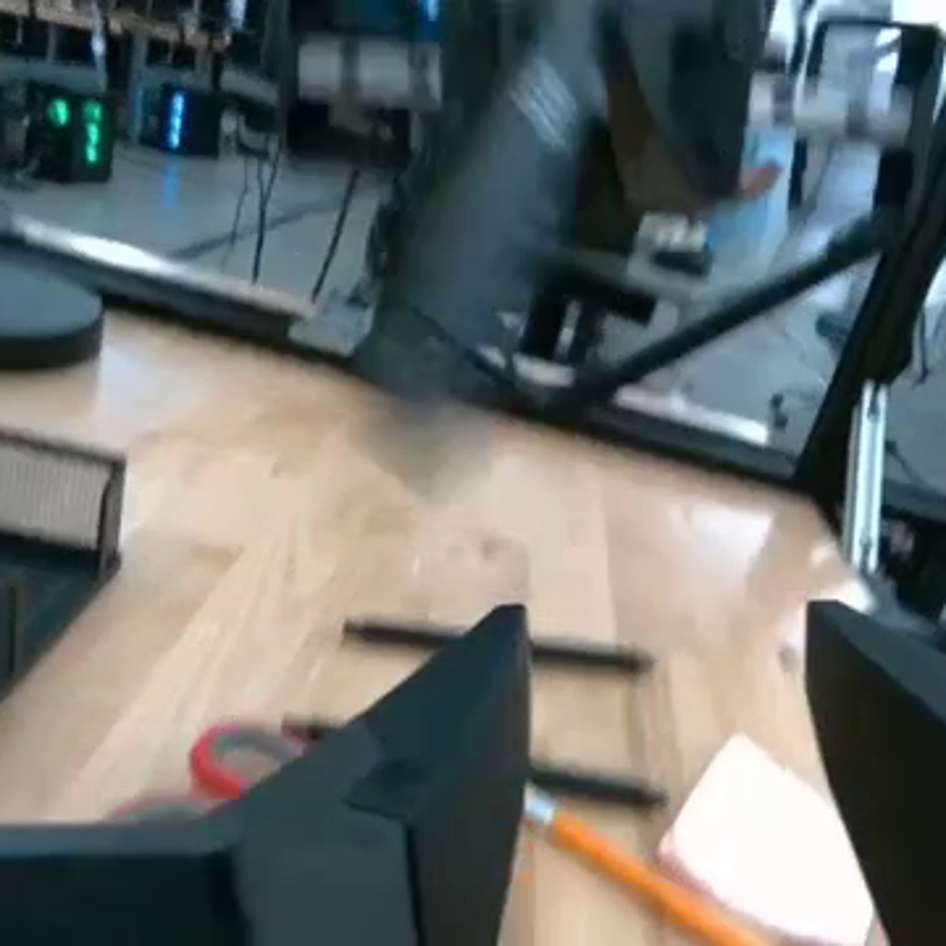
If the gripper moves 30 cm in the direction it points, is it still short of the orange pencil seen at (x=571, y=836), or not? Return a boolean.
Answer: false
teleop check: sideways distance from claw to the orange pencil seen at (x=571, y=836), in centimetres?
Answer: My estimate is 1.4 cm to the left.
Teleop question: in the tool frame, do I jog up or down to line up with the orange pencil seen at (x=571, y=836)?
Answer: Move the gripper down.
